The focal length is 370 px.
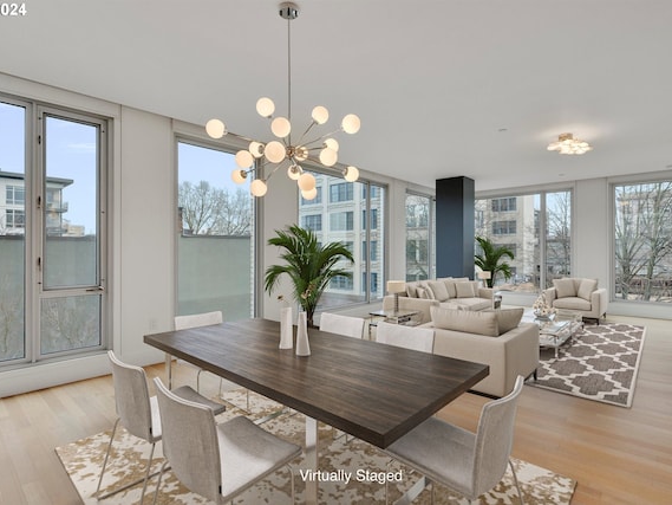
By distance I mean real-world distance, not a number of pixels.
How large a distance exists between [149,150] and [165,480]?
3294 millimetres

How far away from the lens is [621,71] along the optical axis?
9.48 feet

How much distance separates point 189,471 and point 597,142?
5808 mm

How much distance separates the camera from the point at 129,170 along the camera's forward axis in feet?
13.0

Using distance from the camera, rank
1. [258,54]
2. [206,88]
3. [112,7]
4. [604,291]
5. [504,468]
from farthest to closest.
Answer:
1. [604,291]
2. [206,88]
3. [258,54]
4. [112,7]
5. [504,468]

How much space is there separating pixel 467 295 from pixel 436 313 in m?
3.50

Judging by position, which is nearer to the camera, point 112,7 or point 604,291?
point 112,7

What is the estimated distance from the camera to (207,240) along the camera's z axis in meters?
4.66

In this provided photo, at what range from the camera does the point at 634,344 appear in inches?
187

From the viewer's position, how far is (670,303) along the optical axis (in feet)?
21.7

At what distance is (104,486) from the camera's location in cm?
204

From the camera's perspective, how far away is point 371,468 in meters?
2.16

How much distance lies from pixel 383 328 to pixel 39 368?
10.6ft

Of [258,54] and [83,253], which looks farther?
[83,253]

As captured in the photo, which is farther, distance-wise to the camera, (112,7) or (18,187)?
(18,187)

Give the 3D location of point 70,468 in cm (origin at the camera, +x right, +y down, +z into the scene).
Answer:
(-156, 127, 223)

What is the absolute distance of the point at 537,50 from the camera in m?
2.62

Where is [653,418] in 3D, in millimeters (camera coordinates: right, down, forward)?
(2444, 1271, 2727)

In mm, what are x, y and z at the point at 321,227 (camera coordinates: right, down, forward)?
(-233, -426, 6339)

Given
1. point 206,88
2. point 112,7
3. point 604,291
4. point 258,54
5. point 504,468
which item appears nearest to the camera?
point 504,468

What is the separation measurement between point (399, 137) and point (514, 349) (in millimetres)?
2943

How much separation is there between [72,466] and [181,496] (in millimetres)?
809

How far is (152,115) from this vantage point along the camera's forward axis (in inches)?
162
